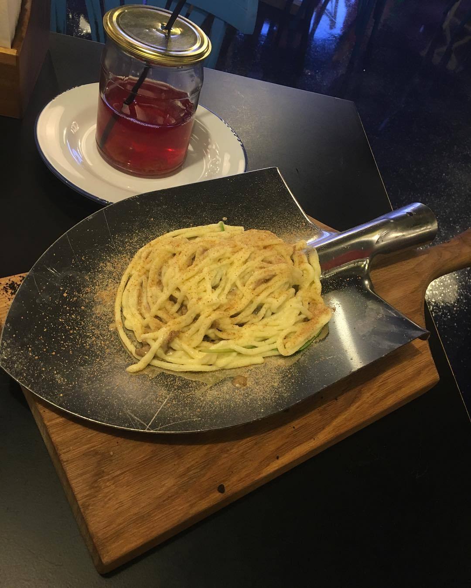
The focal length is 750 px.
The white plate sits 0.67 m from the camera.
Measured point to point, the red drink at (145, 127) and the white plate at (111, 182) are 0.06 m apart.
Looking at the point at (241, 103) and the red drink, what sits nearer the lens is the red drink.
